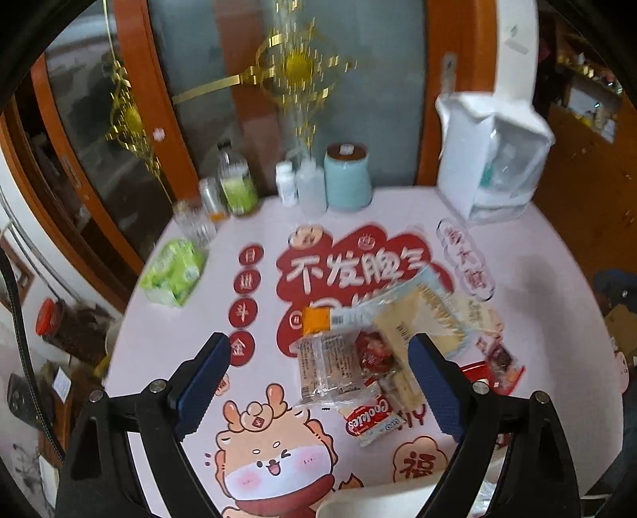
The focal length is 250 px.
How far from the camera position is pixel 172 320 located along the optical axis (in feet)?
1.320

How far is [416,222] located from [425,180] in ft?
0.610

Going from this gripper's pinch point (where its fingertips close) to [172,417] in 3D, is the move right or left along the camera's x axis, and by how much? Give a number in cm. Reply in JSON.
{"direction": "left", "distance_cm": 4.6}

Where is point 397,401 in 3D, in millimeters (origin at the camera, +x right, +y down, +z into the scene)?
(105, 170, 275)

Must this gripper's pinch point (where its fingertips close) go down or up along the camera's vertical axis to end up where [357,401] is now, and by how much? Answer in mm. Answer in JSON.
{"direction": "down", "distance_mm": 136}

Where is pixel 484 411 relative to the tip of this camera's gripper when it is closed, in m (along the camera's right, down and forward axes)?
(0.054, 0.010, -0.076)

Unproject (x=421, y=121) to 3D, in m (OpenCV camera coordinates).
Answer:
(0.258, -0.365, 0.484)

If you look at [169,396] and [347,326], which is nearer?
[169,396]

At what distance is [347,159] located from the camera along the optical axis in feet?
1.511

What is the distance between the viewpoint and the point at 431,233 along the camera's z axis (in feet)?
1.577

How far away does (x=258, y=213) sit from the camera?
57.4 centimetres

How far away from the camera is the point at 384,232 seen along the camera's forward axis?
0.494m

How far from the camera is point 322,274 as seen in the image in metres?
0.439

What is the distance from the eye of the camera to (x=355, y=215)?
53.6 centimetres

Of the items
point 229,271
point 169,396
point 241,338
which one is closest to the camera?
point 169,396

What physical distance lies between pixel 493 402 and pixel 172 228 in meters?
0.716

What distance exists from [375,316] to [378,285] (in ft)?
0.342

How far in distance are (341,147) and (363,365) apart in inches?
16.79

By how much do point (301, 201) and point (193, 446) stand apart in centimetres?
51.3

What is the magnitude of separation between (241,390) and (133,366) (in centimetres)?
23.7

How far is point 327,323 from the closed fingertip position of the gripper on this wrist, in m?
0.231

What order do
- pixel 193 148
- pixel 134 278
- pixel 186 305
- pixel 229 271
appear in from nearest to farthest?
pixel 186 305 < pixel 229 271 < pixel 193 148 < pixel 134 278

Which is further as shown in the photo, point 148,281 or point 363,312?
point 148,281

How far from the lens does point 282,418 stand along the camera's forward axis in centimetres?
28.9

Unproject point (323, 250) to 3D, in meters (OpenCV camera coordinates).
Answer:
(0.013, -0.038, 0.476)

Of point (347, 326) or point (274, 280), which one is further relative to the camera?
point (274, 280)

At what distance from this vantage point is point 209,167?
552 millimetres
